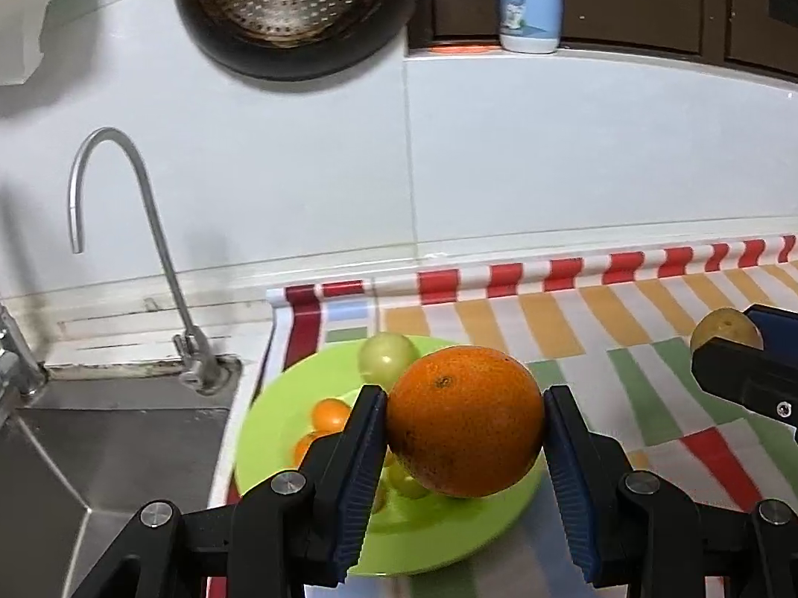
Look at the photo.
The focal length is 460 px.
The width of the brown speckled round fruit at (467, 407) is 3.9 cm.
Along the camera's viewing axis, the green plate at (430, 532) is 24.3 cm out.
A string stretched from the green plate at (430, 532) to the brown speckled round fruit at (467, 407) would measure 18.5 cm.
